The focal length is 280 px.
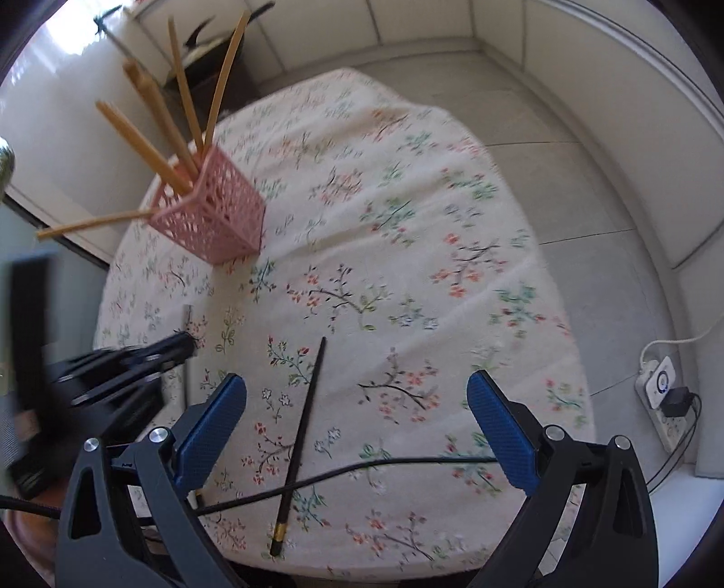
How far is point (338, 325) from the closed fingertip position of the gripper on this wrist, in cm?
8.9

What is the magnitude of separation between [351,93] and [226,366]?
387 mm

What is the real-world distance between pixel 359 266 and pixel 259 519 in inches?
9.33

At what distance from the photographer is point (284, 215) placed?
0.273m

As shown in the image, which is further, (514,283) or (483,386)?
(514,283)

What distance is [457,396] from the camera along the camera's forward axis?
174 mm

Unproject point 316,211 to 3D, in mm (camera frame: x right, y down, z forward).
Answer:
(-39, -86, 262)

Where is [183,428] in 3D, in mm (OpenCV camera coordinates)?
(-56, 41, 70)

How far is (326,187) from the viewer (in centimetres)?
27.0

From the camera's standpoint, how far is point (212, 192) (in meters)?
0.198

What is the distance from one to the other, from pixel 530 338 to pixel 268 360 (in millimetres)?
205

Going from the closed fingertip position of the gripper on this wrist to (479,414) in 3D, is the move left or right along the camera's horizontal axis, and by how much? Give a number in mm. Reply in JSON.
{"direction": "right", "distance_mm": 47}

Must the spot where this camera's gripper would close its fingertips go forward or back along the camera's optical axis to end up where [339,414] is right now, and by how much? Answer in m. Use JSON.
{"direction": "forward", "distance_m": 0.062}

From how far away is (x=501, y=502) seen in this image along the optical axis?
0.135 m

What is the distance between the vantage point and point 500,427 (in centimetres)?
7.9

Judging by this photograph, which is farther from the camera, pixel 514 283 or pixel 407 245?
pixel 407 245

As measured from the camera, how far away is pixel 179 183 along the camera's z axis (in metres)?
0.217

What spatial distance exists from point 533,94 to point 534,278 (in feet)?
2.978

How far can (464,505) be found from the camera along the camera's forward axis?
0.468 feet

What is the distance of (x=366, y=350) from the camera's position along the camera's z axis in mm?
202

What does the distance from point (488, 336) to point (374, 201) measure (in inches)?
6.01

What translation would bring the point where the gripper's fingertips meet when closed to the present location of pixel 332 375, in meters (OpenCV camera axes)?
(-0.019, 0.020, 0.073)

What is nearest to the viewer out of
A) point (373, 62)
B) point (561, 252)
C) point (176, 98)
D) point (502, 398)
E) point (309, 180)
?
point (502, 398)

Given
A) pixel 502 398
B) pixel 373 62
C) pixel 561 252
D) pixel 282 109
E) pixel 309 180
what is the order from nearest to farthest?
pixel 502 398 < pixel 309 180 < pixel 282 109 < pixel 561 252 < pixel 373 62

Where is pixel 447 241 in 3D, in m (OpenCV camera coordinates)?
(0.073, -0.047, 0.214)

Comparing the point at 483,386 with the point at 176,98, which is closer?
the point at 483,386

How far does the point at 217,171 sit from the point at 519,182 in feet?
1.945
